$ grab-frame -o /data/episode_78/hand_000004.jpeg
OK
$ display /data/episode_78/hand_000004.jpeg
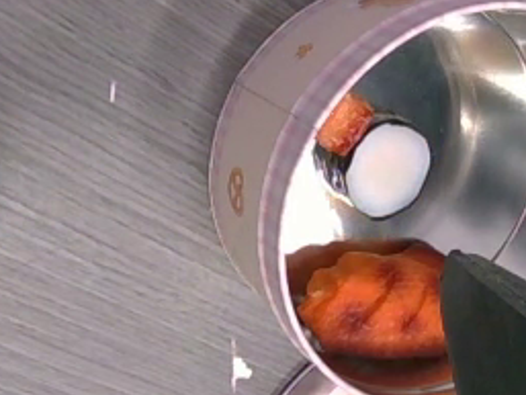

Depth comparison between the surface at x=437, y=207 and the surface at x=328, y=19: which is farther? I think the surface at x=437, y=207.
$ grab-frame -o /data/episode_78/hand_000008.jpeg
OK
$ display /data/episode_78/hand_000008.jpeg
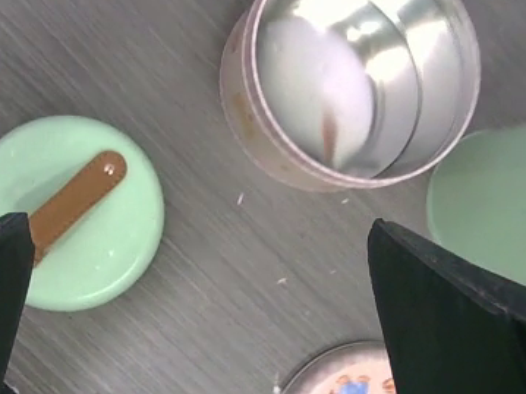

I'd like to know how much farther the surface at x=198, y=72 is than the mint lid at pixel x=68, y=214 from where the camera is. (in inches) I'd say 2.4 in.
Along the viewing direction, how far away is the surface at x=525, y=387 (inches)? It's 3.2 in away.
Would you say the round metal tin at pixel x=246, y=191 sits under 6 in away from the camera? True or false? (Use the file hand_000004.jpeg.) False.
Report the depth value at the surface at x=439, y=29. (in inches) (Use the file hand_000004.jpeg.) Estimated at 11.3 in.
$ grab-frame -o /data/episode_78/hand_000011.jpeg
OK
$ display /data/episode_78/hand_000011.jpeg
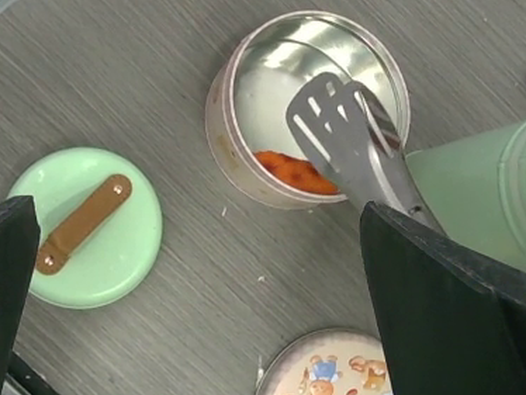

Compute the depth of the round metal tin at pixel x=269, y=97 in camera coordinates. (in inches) It's 17.1 in away.
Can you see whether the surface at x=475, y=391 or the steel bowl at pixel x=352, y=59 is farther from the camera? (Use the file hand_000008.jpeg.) The steel bowl at pixel x=352, y=59, I'd say.
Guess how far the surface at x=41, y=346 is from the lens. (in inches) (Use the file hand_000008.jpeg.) I'd say 12.4 in.
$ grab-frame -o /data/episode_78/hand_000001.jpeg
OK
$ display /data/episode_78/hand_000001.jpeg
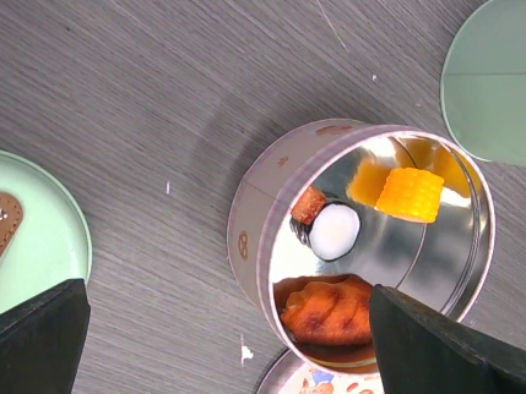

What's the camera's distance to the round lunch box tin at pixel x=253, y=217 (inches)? Somewhere near 9.7 in.
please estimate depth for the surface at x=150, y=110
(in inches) 9.9 in, roughly.
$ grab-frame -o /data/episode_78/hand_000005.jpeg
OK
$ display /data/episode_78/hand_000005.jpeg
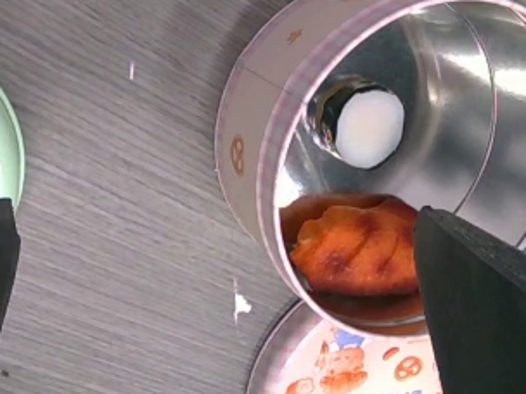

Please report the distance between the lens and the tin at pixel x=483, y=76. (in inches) Its depth is about 11.1 in.
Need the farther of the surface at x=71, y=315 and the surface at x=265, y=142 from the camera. The surface at x=71, y=315 is the farther one.
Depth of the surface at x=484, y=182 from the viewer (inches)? Maybe 12.3 in.
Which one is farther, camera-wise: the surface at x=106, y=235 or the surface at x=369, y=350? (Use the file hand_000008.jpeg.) I think the surface at x=369, y=350.
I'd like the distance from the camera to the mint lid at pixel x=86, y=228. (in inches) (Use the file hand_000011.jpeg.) 13.5 in or so.
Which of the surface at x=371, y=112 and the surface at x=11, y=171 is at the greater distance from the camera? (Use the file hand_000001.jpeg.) The surface at x=371, y=112, it's more distant.
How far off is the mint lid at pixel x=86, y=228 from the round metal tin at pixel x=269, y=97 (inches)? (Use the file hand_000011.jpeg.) Around 7.0 in, point to point.
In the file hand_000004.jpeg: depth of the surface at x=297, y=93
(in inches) 9.2 in or so.
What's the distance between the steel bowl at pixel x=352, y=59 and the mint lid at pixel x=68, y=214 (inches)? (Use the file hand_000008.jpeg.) I get 8.2 in.
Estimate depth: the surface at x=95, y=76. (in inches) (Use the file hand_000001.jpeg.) 9.4 in.
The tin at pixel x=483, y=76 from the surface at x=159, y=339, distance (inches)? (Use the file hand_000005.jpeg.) It's about 7.1 in.
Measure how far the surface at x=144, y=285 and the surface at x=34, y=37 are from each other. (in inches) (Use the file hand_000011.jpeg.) Close to 7.8 in.
